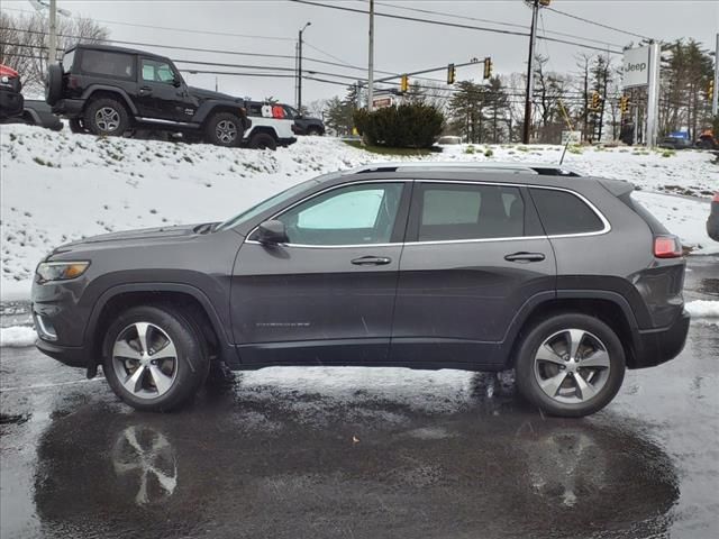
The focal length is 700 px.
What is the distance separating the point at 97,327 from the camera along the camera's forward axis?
4.84 m

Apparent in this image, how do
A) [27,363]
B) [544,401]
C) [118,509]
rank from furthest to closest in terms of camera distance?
[27,363]
[544,401]
[118,509]

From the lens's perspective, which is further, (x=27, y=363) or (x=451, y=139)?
(x=451, y=139)

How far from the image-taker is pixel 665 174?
25.5 metres

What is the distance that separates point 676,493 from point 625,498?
0.31 metres

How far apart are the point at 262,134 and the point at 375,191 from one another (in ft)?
49.4

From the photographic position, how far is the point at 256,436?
14.8 feet

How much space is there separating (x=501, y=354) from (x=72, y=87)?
13.5m

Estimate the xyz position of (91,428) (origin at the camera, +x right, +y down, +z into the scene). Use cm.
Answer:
(-176, 105, 463)

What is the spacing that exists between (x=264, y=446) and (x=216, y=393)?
3.81ft

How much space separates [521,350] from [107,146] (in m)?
12.9

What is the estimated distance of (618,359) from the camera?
15.5 ft

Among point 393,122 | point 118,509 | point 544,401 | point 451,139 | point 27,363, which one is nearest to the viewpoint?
point 118,509

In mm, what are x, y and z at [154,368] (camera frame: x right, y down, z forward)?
(-1403, 680, 4812)

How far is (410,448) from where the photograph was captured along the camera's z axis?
14.2 ft

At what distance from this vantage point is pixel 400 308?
4.70 m

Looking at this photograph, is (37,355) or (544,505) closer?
(544,505)

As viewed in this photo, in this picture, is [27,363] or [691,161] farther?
[691,161]

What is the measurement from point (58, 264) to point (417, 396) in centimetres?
275

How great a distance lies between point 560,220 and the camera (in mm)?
4832

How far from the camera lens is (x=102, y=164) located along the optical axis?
14.7 m

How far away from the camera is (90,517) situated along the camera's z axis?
3.44m

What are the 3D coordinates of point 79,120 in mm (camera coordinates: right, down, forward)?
(-6475, -3439, 16250)
